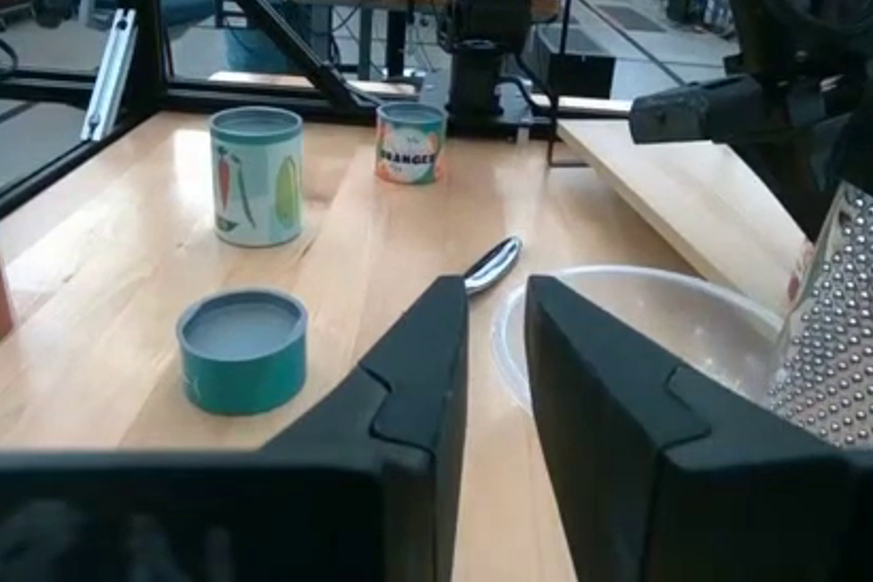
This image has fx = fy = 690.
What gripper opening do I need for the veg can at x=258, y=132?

approx. 5.9 centimetres

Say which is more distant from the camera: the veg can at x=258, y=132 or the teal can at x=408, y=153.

the teal can

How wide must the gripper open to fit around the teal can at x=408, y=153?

approx. 6.0 centimetres

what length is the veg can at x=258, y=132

approx. 10.5 centimetres

